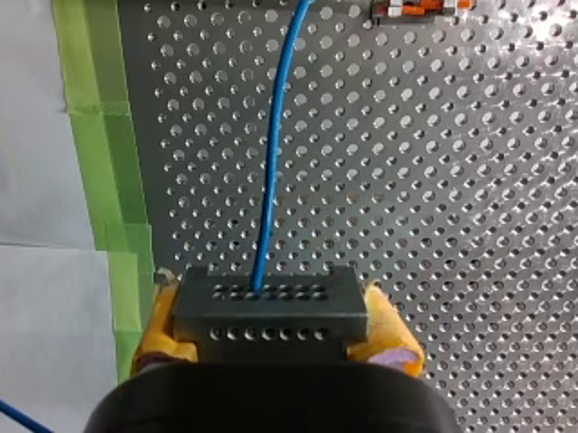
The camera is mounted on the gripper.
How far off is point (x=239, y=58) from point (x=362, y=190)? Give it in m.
Straight line: 0.141 metres.

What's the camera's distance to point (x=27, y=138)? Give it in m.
Around 0.441 metres.

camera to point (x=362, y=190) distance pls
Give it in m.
Roughly 0.444 metres from the viewpoint.

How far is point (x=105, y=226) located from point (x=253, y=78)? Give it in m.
I'd say 0.180 metres.

